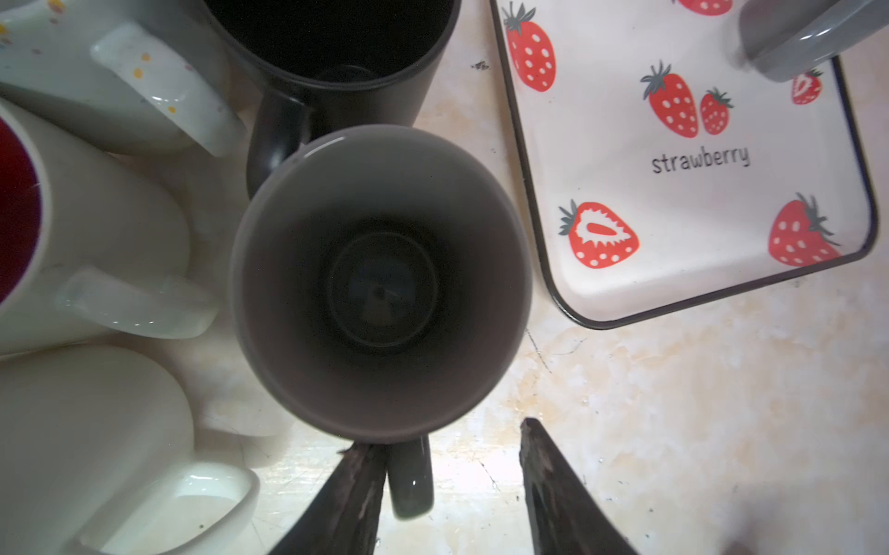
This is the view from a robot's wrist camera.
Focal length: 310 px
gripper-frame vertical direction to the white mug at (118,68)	up
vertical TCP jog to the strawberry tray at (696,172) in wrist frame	up: 3.6 cm
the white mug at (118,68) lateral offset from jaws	left: 10.4 cm
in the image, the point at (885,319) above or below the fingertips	above
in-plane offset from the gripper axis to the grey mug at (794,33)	right: 28.7 cm, up: 13.2 cm
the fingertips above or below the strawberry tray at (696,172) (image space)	below
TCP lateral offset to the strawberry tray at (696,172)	right: 20.8 cm
